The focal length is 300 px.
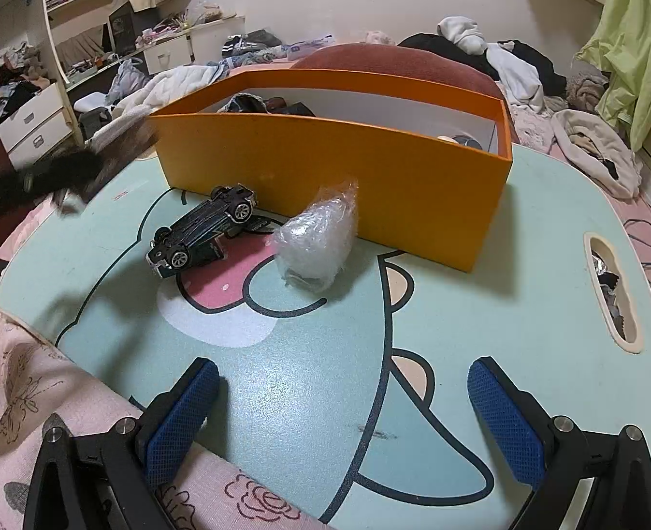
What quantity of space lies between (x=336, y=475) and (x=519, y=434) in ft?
0.208

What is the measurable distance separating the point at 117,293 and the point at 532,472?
0.693ft

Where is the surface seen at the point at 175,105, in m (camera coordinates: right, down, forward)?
(-0.123, -0.130, 0.195)

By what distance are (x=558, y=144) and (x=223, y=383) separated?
2.981 feet

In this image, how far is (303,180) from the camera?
15.4 cm

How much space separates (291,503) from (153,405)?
0.190 ft

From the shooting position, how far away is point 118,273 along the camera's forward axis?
0.161 meters

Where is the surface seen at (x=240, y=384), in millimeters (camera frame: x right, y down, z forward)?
(-36, 49, 113)

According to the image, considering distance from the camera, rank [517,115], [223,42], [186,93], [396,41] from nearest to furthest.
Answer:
1. [517,115]
2. [186,93]
3. [396,41]
4. [223,42]

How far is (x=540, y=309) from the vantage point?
0.406 feet

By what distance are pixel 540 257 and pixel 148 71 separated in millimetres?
1883

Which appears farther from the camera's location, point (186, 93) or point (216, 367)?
point (186, 93)

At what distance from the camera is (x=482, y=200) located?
11.3 centimetres

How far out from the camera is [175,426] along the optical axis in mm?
72

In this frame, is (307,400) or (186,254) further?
(186,254)

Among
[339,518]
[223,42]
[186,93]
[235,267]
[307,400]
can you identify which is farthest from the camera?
[223,42]

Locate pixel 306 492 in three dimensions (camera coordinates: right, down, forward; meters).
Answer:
(-0.008, 0.080, 0.082)

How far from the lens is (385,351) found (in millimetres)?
119

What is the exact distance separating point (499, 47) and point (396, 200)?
3.707 ft

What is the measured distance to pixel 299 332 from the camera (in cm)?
12.7

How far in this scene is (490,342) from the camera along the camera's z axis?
0.380 ft

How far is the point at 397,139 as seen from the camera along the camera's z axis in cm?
11.2

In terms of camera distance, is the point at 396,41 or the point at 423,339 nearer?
the point at 423,339
